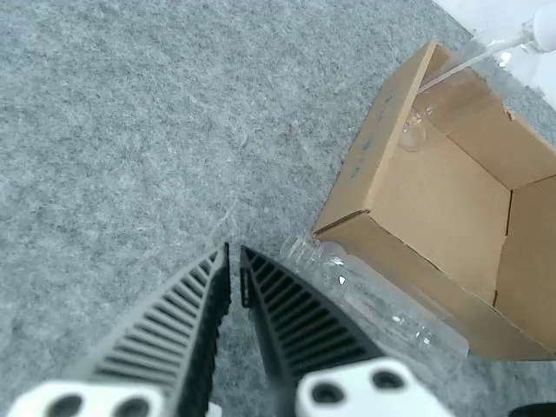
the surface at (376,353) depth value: 89 mm
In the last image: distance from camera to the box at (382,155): 222 mm
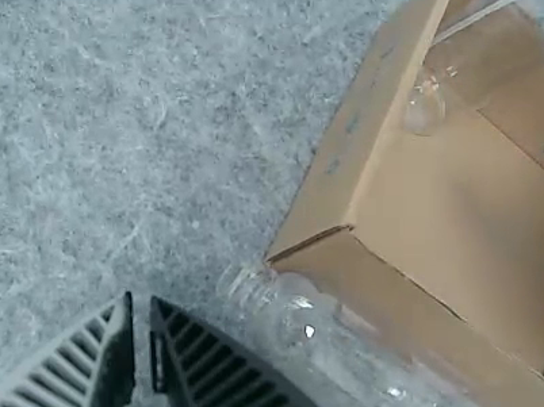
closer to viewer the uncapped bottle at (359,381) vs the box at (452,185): The uncapped bottle
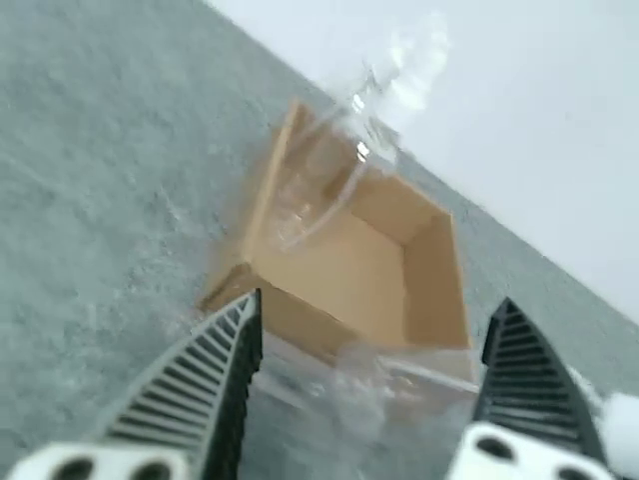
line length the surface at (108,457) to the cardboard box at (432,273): 338 mm
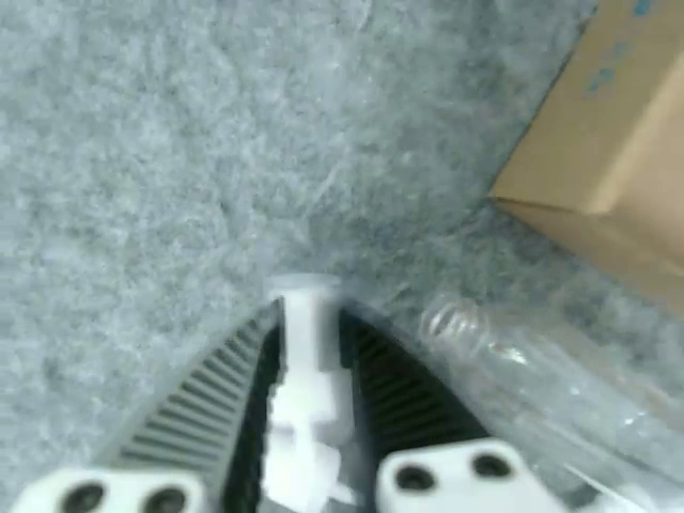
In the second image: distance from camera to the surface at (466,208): 334 mm
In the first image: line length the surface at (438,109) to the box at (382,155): 118 mm
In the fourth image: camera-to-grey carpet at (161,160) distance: 155 mm
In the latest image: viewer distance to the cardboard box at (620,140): 114 mm
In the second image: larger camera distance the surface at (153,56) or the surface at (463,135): The surface at (463,135)
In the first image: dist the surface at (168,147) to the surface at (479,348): 227 mm
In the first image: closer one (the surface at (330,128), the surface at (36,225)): The surface at (36,225)
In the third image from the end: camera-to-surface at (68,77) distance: 227 mm
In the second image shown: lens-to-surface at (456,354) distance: 223 mm
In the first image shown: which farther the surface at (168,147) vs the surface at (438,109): The surface at (438,109)
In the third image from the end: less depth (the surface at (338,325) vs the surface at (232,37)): The surface at (338,325)
